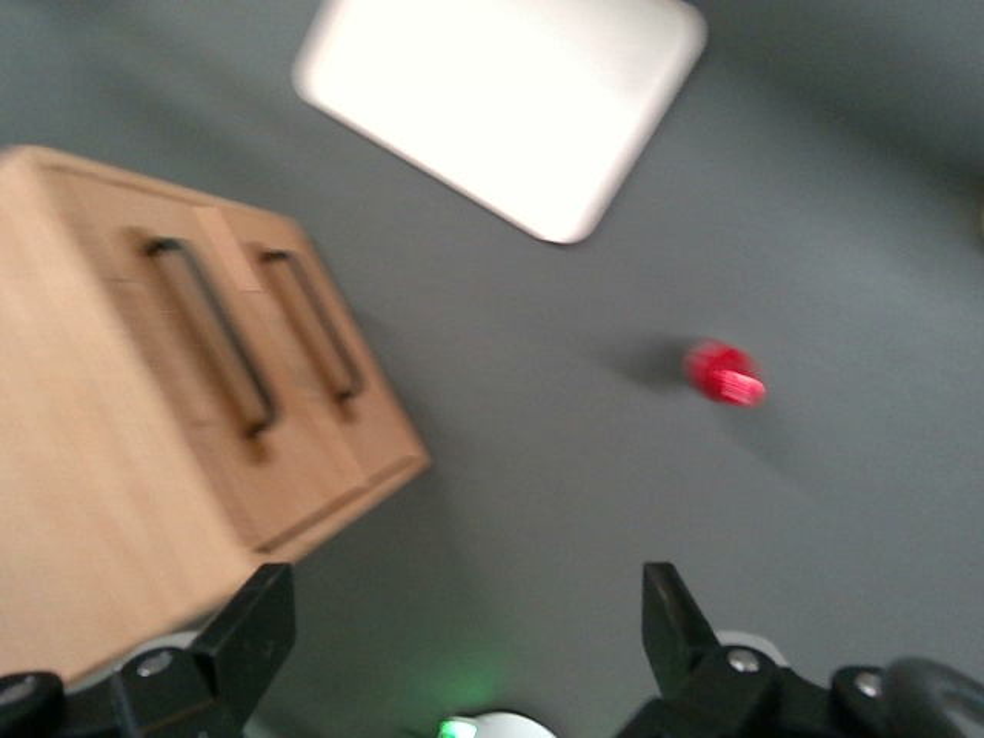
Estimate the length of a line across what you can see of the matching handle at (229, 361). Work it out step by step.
Real span ≈ 16.3 cm
Edge pixels: (163, 239), (266, 428)
Span in pixels = √((266 − 163)² + (428 − 239)²) = 215 px
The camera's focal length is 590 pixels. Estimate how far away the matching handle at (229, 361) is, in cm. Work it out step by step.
Distance from the camera = focal length × real span ÷ span in pixels = 590 × 16.3 ÷ 215 = 44.7 cm
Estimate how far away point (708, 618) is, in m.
0.65
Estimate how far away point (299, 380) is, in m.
0.54
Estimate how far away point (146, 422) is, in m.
0.38
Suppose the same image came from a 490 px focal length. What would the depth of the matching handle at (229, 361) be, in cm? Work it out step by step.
Distance from the camera = focal length × real span ÷ span in pixels = 490 × 16.3 ÷ 215 = 37.1 cm
